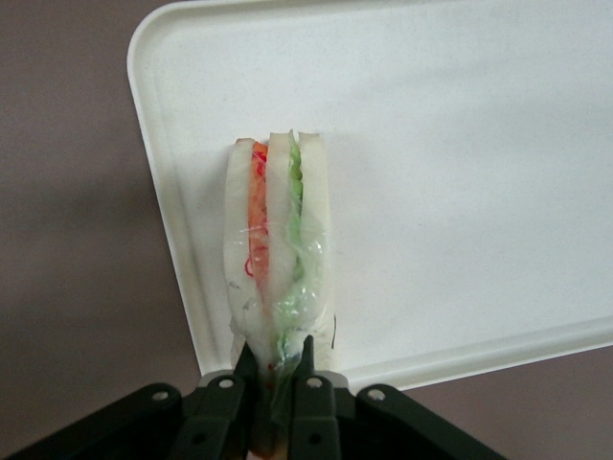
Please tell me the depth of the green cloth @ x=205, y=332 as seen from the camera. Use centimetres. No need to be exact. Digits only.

Not found.

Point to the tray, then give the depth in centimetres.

x=461, y=172, 25 centimetres

